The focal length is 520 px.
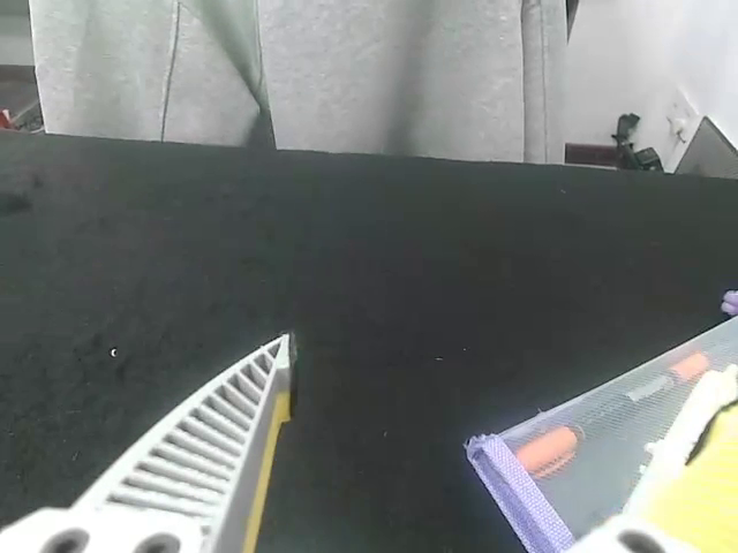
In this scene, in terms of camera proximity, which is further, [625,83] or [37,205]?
[625,83]

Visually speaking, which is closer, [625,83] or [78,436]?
[78,436]

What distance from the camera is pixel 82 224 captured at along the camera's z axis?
44.7cm

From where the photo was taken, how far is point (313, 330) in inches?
13.56

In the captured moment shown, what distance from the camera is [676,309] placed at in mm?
355

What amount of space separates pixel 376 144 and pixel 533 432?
13.96 inches

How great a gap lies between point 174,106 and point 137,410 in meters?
0.364

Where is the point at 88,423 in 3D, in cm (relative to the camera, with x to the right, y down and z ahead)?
(-15.0, 8.6, 29.4)

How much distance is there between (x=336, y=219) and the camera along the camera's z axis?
440 millimetres

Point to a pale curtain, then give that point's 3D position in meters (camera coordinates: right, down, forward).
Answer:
(346, 69), at (-0.009, -0.193, 0.507)

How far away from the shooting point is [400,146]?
21.99 inches

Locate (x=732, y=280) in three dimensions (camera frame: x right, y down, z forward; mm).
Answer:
(268, 8, 373)

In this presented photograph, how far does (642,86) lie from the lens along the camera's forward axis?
4.552 ft

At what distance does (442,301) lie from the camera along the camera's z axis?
14.27 inches

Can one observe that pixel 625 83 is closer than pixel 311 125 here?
No

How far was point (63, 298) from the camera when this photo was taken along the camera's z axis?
375 millimetres

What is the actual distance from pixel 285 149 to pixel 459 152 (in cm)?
18.5

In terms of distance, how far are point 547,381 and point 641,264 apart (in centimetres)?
14.5
